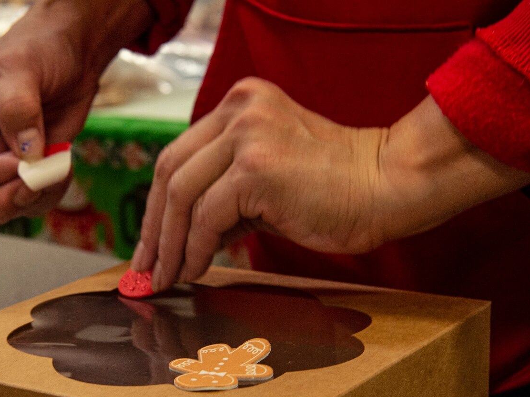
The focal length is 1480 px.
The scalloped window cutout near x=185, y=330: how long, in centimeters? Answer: 16.5 centimeters
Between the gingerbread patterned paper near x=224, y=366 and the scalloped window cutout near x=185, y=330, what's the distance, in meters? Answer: 0.069 meters
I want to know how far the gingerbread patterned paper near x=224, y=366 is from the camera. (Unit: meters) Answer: 0.618 meters
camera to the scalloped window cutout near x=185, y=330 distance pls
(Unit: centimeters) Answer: 68.4 centimeters
